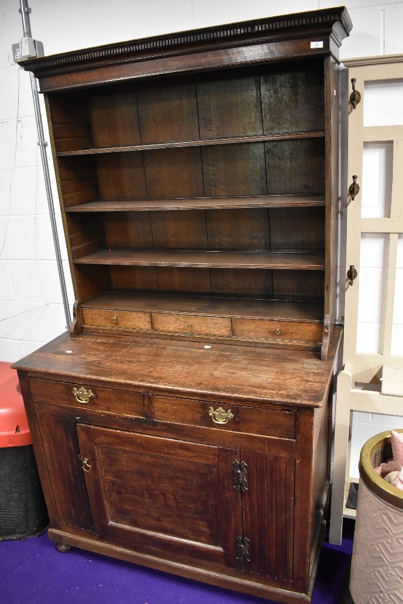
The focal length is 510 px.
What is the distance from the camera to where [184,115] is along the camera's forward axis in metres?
2.08

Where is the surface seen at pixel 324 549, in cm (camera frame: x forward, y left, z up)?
(218, -53, -107)

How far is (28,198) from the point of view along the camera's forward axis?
8.58 feet

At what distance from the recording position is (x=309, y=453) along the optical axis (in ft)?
5.53

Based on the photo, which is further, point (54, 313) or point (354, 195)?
point (54, 313)

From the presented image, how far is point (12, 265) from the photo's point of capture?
2799 mm

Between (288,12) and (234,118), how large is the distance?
0.42 m

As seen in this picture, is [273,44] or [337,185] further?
[337,185]

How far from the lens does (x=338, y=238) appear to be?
2.07m

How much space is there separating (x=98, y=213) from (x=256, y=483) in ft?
4.51

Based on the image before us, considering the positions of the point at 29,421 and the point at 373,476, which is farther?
the point at 29,421

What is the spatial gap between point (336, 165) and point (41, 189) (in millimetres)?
1467

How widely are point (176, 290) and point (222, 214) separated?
16.8 inches

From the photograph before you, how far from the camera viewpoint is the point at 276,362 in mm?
1880

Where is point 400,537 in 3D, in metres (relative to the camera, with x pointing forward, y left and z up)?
(1.59, -0.62, -0.74)

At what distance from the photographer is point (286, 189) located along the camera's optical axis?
79.7 inches

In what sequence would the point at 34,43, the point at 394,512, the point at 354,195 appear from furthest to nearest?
the point at 34,43
the point at 354,195
the point at 394,512

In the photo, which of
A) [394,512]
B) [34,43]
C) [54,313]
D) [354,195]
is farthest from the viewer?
[54,313]

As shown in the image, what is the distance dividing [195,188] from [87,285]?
0.66 metres

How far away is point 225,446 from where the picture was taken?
1789 millimetres

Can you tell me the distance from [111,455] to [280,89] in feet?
5.13

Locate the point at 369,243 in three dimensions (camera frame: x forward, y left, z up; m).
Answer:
(2.05, -0.68, 0.24)

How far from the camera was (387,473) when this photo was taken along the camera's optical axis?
5.79 ft
